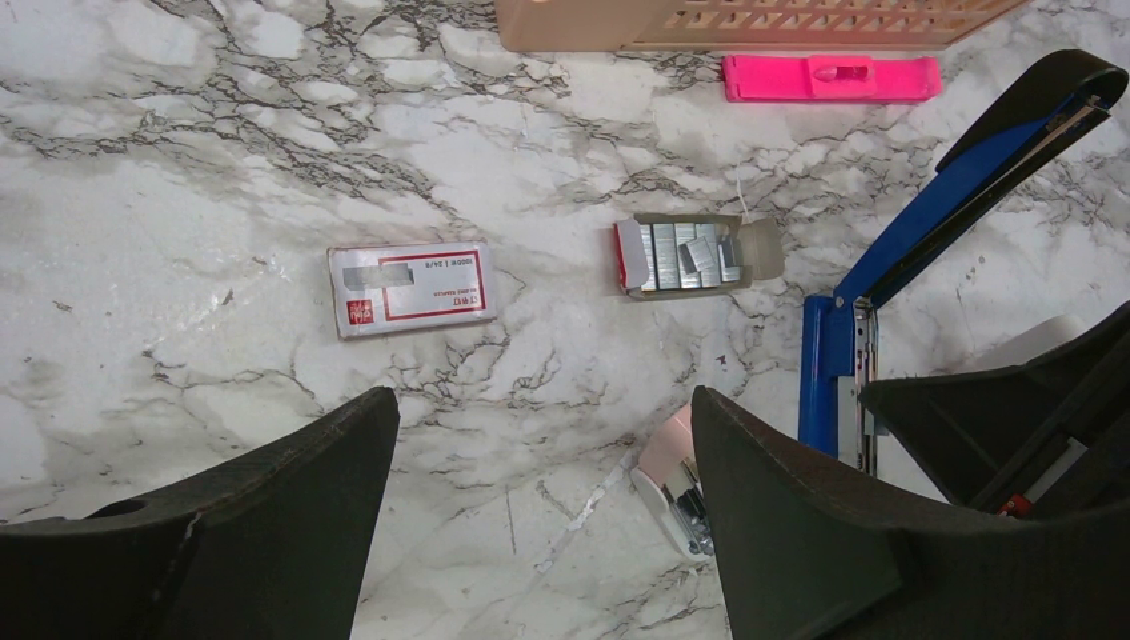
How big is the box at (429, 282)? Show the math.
Real span ≈ 6.6 cm
Endpoints: (333, 295), (491, 274)
Apparent span = √((491 - 333)² + (295 - 274)²) = 159 px
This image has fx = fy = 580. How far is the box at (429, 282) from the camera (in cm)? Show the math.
Depth = focal length · real span / apparent span = 580 · 6.6 / 159 = 24.1 cm
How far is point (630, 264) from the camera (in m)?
0.291
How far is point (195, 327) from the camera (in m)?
0.233
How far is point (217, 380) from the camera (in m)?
0.234
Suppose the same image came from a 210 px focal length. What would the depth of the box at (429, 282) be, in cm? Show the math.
Depth = focal length · real span / apparent span = 210 · 6.6 / 159 = 8.7 cm
